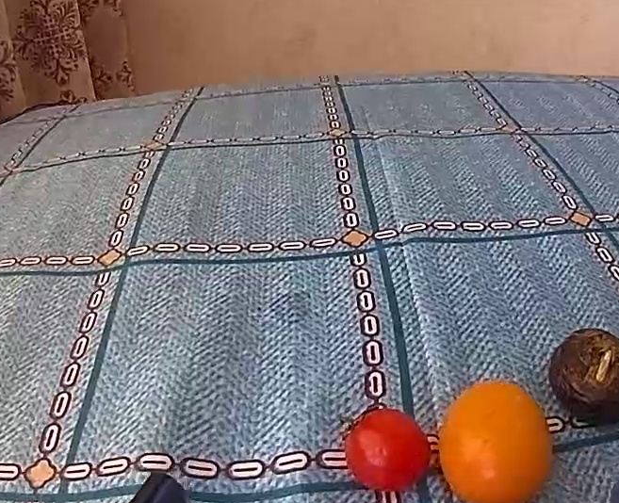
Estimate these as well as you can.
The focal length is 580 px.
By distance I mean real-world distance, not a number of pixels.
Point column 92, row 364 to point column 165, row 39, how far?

101.9cm

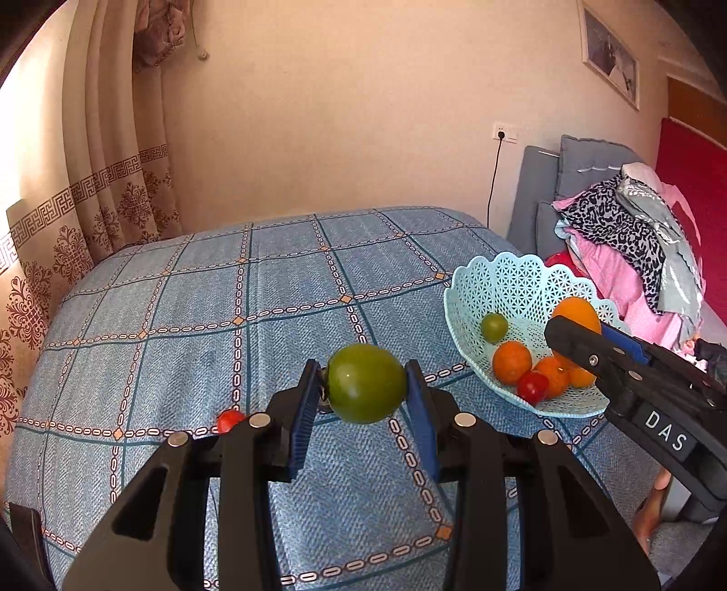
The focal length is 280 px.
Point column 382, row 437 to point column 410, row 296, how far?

17.7cm

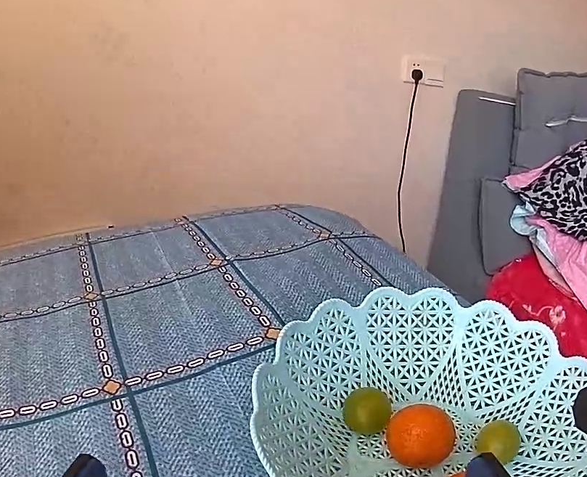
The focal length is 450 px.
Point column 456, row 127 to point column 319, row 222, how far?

114.7cm

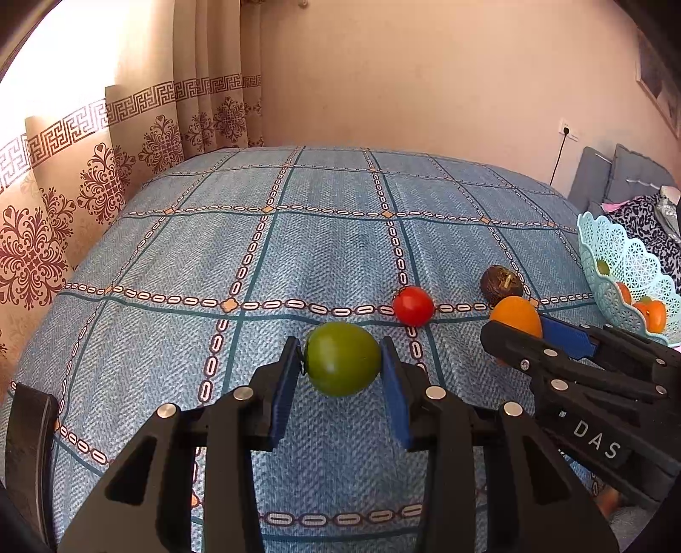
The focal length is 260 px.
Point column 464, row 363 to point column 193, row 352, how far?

17.1cm

